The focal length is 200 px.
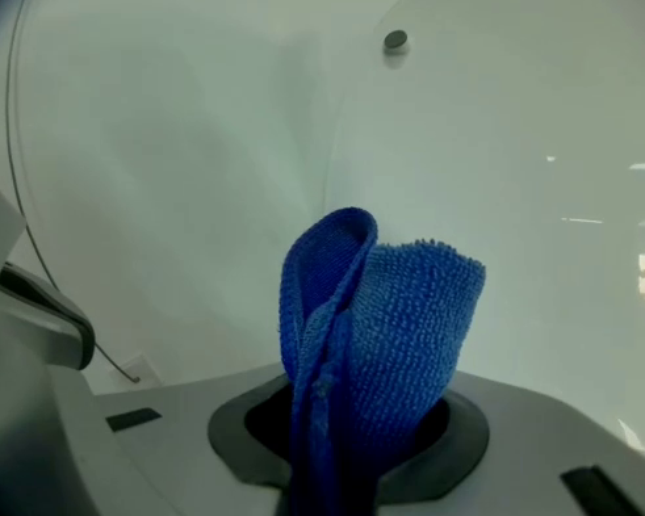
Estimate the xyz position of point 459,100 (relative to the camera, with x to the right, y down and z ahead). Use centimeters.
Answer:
(21.7, -26.9, 23.2)

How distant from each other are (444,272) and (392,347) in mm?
24

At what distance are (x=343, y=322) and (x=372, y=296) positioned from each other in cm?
1.2

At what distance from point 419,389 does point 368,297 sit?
0.029 meters

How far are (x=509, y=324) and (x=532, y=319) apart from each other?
1.8 cm

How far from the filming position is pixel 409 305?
47 millimetres

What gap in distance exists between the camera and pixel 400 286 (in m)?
0.049

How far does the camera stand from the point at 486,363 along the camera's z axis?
0.108 metres

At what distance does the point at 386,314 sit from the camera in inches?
1.95

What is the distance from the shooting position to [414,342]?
0.145 ft

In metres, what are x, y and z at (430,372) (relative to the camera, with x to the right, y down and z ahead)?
(0.027, 0.030, 0.042)

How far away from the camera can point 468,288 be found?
0.046 metres

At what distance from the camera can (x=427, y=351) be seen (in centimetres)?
4.3

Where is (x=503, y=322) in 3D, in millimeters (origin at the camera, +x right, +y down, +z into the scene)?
(124, 45, 100)

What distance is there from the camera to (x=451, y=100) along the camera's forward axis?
0.778ft

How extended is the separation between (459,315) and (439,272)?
0.046 ft

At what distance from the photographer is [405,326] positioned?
46mm

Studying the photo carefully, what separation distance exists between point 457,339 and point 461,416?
2.5 cm
